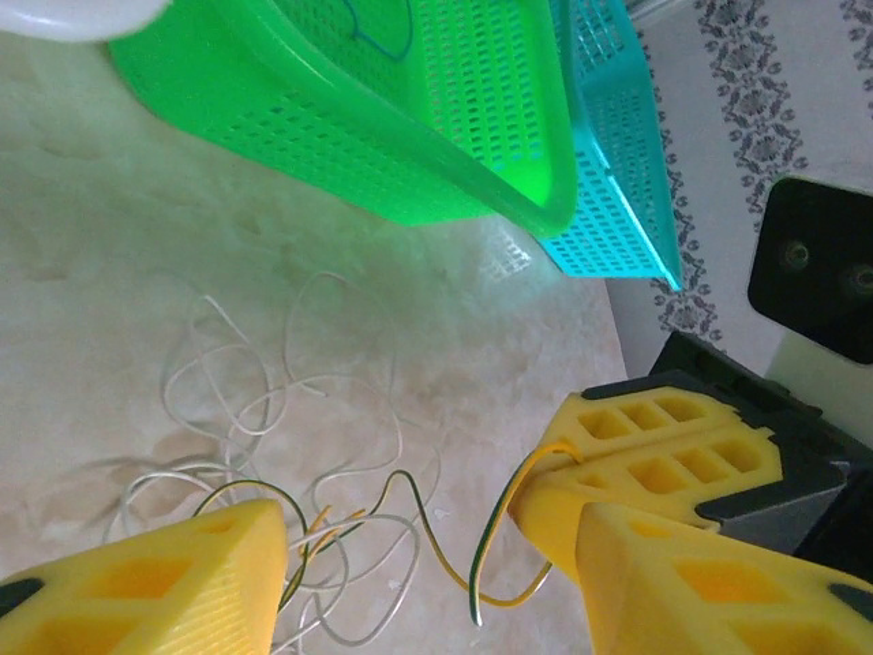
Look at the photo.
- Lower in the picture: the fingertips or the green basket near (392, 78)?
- the fingertips
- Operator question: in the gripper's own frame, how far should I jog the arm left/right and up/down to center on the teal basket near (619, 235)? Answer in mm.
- 160 mm to the right, 54 mm down
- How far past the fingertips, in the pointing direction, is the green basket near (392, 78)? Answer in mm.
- 321 mm
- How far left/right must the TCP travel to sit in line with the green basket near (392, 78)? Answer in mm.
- 27 mm to the left
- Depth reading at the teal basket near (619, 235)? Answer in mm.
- 454 mm
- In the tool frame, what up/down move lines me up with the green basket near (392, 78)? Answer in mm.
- 67 mm up
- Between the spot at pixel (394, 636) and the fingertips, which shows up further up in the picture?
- the fingertips
